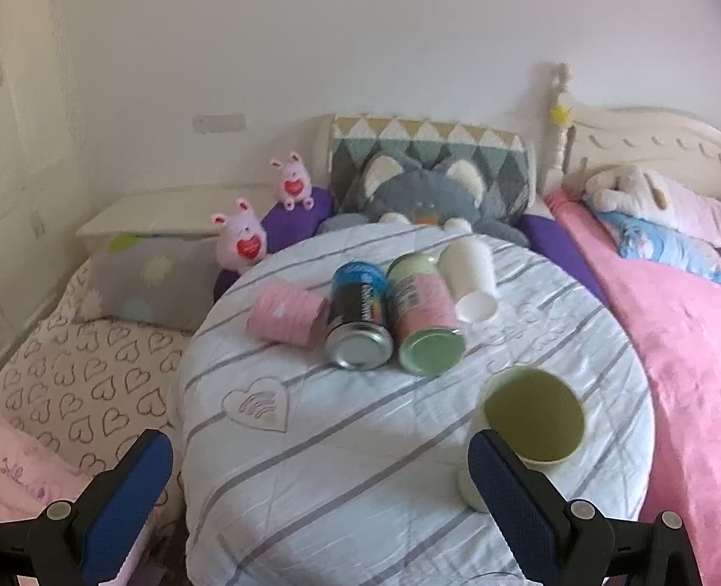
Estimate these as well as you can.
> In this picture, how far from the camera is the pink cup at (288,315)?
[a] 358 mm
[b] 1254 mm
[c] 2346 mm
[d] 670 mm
a
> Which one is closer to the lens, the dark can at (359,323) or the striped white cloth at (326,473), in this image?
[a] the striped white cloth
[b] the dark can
a
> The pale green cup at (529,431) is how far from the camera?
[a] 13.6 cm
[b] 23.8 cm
b
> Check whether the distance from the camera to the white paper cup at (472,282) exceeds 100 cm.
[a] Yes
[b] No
b
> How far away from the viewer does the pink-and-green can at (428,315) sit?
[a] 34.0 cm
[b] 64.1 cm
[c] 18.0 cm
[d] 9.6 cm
a
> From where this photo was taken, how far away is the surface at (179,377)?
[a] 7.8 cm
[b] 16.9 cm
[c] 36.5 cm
c
